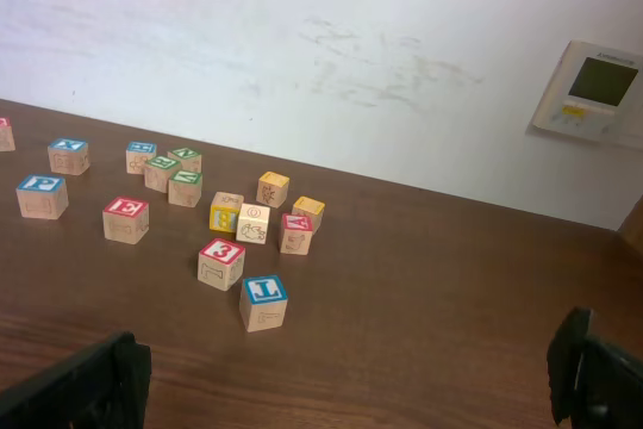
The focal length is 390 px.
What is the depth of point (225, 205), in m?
0.405
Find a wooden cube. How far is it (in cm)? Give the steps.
Position in the image: (125, 213)
Edges: (125, 197), (125, 242)
Apparent size = 242 - 197 = 45 px
Actual size ≈ 4.3 cm
Distance = focal length × actual size / apparent size = 390 × 4.3 / 45 = 37.3 cm
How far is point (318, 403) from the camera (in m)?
0.270
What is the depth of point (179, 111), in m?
0.585
